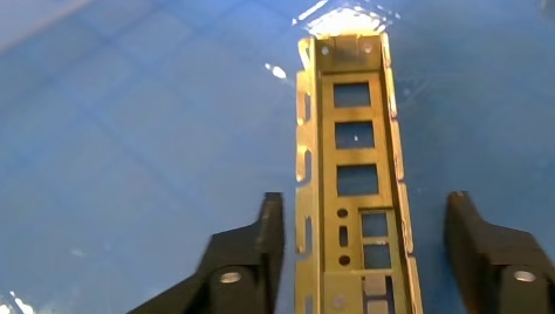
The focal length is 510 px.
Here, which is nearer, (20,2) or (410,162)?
(410,162)

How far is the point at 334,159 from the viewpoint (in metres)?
0.21

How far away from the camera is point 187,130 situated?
0.819 feet

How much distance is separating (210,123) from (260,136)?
0.03 meters

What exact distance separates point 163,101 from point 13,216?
8.4cm

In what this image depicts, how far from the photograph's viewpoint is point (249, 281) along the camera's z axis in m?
0.12

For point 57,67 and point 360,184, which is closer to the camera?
point 360,184

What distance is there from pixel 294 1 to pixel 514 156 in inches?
5.96

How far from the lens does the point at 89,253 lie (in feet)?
0.71

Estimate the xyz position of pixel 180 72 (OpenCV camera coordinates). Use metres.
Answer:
(-0.049, -0.043, 0.274)

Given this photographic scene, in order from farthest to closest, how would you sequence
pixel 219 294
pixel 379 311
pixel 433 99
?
pixel 433 99 > pixel 379 311 > pixel 219 294

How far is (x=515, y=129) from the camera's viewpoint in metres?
0.22

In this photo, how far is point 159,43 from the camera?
0.29 m

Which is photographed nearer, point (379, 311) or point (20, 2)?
point (379, 311)

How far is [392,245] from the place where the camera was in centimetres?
18.3

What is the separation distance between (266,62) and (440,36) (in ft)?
0.30

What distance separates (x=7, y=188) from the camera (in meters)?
0.24

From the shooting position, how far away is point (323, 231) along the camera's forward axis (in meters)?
0.18

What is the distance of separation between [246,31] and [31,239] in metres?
0.15

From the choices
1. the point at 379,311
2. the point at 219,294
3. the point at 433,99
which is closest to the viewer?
the point at 219,294

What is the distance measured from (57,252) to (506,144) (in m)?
0.20

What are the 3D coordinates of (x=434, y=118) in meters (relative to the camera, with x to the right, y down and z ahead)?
(0.074, -0.018, 0.234)

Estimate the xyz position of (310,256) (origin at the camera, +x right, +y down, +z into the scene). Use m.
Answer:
(0.012, 0.035, 0.178)
